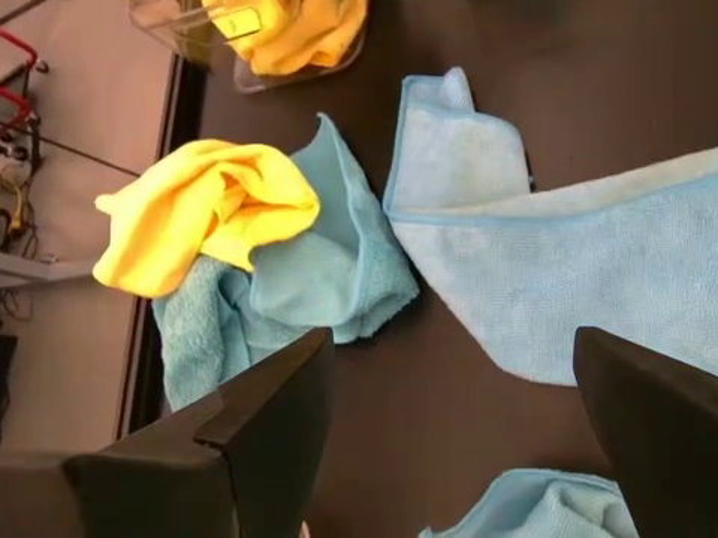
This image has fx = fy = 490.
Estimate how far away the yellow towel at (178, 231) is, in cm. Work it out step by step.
True size ≈ 16.6 cm
Endpoints: (99, 280), (291, 162)
Size in the image = √((291 - 99)² + (280 - 162)²) = 225 px
Depth = focal length · true size / size in the image = 490 · 16.6 / 225 = 36.2 cm
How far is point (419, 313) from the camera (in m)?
0.322
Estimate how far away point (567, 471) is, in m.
0.259
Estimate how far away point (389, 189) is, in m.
0.343
